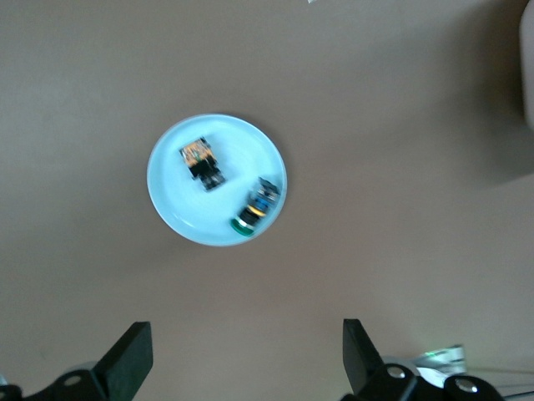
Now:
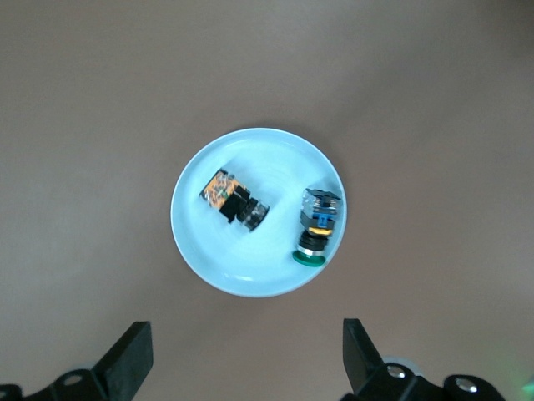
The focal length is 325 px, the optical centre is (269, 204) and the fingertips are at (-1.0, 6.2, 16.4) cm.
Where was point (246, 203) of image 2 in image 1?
[211, 170]
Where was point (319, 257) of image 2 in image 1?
[249, 230]
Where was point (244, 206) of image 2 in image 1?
[208, 172]
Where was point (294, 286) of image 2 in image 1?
[221, 243]
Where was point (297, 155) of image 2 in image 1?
[262, 150]
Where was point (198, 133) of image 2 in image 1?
[195, 103]
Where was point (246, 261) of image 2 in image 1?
[195, 211]
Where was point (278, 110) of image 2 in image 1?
[263, 112]
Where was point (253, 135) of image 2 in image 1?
[235, 122]
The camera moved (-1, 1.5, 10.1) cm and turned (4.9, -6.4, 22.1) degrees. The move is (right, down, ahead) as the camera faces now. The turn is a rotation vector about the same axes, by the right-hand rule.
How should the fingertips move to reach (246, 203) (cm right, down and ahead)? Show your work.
In image 1: (211, 170)
Lens distortion: small
With the camera's turn undone = (211, 170) rotated by (-4.9, 6.4, -22.1) degrees = (244, 215)
Parallax in y = 215 - 203 = 12 px
Pixels from centre = 215 - 204 = 11 px
Depth = (focal length * move down - pixels from centre * move ahead) / parallax = (325 * 1.5 - 11 * 10.1) / 12 = (487.5 - 111.1) / 12 = 376.4 / 12 = 31.4 cm
Right of the camera = (x - centre x) * depth / focal length = (246 - 269) * 31.4 / 325 = -2.2 cm
Down from the camera = (y - centre y) * depth / focal length = (203 - 204) * 31.4 / 325 = -0.1 cm
Offset = (right, down, depth) - fingertips = (-2.2, -0.1, 31.4) - (-1.0, 6.2, 16.4) = (-1.2, -6.3, 15.0) cm
Between the fingers? no
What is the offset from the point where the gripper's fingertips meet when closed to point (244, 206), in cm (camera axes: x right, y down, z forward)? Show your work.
In image 1: (208, 172)
Lens distortion: small
With the camera's turn undone = (208, 172) rotated by (-4.9, 6.4, -22.1) degrees = (242, 217)
Parallax in y = 217 - 206 = 11 px
Pixels from centre = 217 - 204 = 13 px
Depth = (focal length * move down - pixels from centre * move ahead) / parallax = (325 * 1.5 - 13 * 10.1) / 11 = (487.5 - 131.3) / 11 = 356.2 / 11 = 32.4 cm
Right of the camera = (x - centre x) * depth / focal length = (244 - 269) * 32.4 / 325 = -2.5 cm
Down from the camera = (y - centre y) * depth / focal length = (206 - 204) * 32.4 / 325 = 0.2 cm
Offset = (right, down, depth) - fingertips = (-2.5, 0.2, 32.4) - (-1.0, 6.2, 16.4) = (-1.5, -6.0, 16.0) cm
Between the fingers? no
